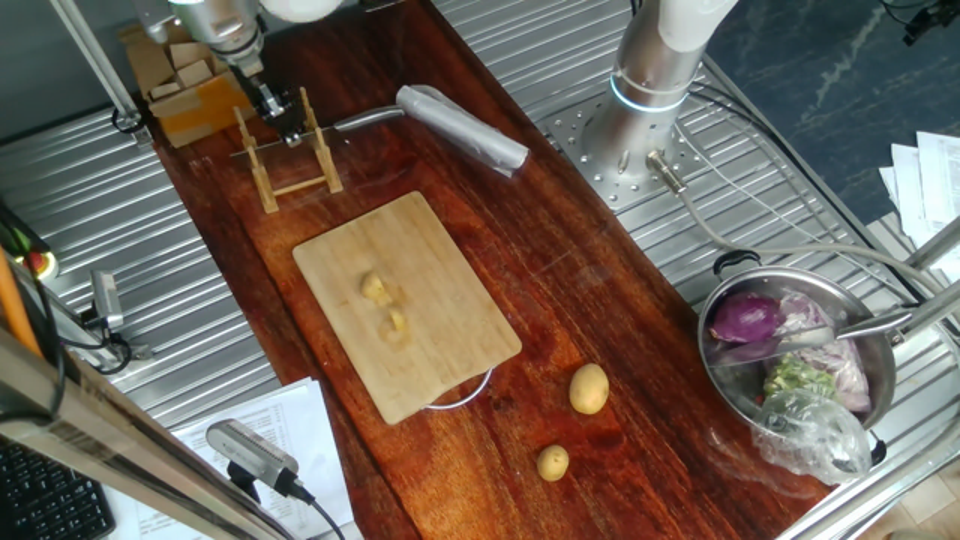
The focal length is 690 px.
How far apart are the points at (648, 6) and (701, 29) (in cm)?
7.8
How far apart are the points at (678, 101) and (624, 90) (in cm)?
8.8
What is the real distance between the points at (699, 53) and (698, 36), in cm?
4.6
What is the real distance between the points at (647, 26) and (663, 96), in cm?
12.8
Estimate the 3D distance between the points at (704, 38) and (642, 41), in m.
0.084
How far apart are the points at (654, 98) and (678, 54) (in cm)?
9.1
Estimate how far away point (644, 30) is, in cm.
97.2
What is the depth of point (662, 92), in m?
1.045
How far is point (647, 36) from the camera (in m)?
0.973
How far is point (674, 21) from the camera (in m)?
0.915
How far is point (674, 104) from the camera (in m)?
1.081
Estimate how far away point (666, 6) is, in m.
0.895
